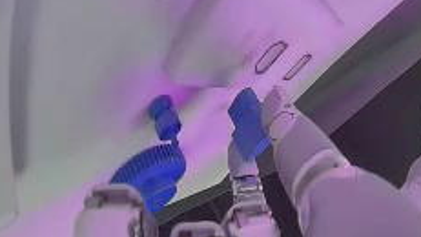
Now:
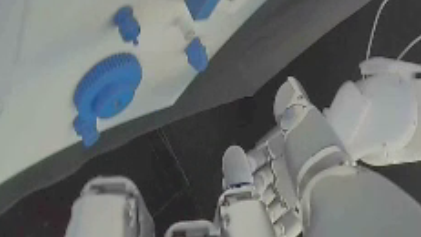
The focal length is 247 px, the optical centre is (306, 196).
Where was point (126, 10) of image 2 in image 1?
[163, 100]
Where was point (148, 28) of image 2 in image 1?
[191, 119]
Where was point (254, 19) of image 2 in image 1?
[308, 95]
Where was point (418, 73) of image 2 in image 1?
out of view
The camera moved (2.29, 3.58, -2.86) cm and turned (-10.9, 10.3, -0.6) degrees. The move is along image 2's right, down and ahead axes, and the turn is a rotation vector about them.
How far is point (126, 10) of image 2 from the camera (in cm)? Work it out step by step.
Same point in image 1: (163, 100)
Lens distortion: too large to triangulate
Depth: about 11.8 cm
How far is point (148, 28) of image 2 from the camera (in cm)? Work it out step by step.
Same point in image 1: (191, 119)
Lens distortion: too large to triangulate
Depth: about 15.2 cm
